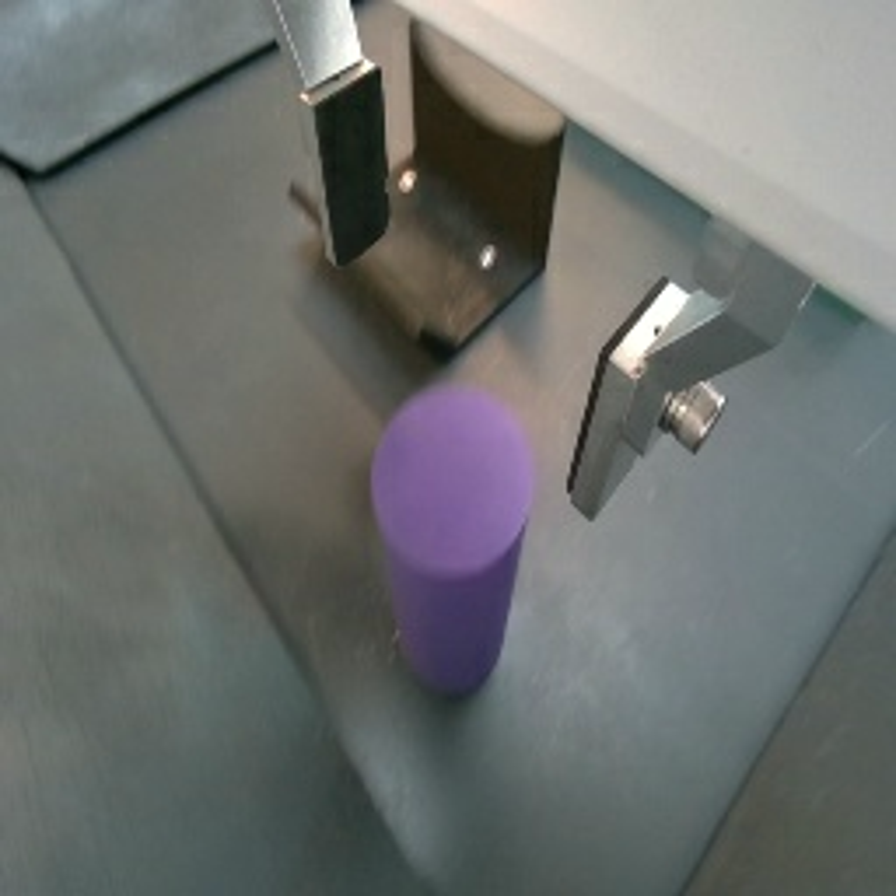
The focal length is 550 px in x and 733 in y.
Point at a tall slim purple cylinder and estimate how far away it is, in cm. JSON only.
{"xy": [453, 470], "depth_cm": 16.8}
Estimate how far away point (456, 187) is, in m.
0.36
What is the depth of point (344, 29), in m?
0.13
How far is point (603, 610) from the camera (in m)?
0.25
